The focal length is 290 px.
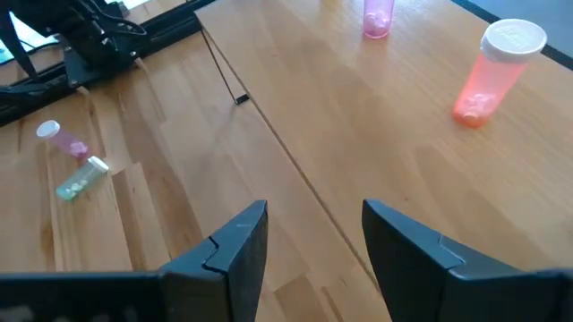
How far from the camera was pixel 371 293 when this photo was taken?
28.1cm

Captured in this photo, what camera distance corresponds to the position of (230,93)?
0.449 metres

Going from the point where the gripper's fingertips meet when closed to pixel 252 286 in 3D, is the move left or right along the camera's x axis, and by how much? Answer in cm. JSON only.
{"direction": "left", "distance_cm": 2.2}

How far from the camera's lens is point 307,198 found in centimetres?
34.3

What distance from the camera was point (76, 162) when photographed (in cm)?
42.7

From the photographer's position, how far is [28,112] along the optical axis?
1.623 ft

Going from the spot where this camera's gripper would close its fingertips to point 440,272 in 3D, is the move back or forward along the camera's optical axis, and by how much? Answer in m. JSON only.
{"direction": "back", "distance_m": 0.049}

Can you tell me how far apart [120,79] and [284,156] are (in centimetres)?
34.9

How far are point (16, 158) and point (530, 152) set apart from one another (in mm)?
638

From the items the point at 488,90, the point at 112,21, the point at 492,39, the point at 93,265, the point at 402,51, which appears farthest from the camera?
the point at 112,21

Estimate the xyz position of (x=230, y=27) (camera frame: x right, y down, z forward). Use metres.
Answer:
(-0.062, -0.132, 0.286)

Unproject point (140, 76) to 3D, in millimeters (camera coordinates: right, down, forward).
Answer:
(-266, -148, 503)

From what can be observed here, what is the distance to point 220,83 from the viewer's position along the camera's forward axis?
46.4cm

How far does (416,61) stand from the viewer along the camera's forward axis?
0.226m

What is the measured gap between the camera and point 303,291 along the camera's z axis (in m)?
0.292

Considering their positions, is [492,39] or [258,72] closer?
[492,39]

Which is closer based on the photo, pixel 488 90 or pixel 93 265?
pixel 488 90

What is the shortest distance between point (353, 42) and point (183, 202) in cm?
27.1

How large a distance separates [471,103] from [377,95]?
6.2 centimetres

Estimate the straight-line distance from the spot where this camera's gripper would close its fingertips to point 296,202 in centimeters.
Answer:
23.4

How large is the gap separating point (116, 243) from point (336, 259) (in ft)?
0.868

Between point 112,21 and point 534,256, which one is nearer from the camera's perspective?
point 534,256

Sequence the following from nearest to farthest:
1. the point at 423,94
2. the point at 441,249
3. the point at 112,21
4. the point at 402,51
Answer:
the point at 441,249 < the point at 423,94 < the point at 402,51 < the point at 112,21

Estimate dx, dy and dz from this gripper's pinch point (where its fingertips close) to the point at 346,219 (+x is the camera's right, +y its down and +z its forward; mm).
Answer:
(22, 17, 65)

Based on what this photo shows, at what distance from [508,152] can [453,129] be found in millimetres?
34

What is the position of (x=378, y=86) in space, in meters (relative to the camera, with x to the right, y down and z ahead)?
(0.065, -0.057, 0.219)

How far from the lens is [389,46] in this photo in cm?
23.8
